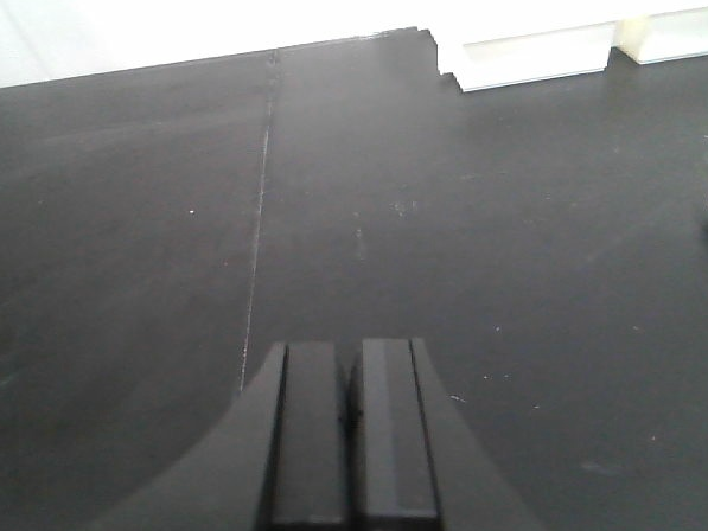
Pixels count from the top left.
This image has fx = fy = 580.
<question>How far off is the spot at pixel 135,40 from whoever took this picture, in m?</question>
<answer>It's about 0.687 m away.</answer>
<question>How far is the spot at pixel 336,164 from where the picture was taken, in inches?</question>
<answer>18.2 in.</answer>
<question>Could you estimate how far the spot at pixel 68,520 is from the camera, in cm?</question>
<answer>Roughly 24.7 cm from the viewpoint.</answer>
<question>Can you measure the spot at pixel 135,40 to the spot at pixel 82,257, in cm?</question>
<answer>Close to 39.7 cm.</answer>
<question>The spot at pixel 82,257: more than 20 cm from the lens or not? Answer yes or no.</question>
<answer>Yes</answer>
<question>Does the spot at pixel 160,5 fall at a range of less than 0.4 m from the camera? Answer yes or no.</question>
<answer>No</answer>
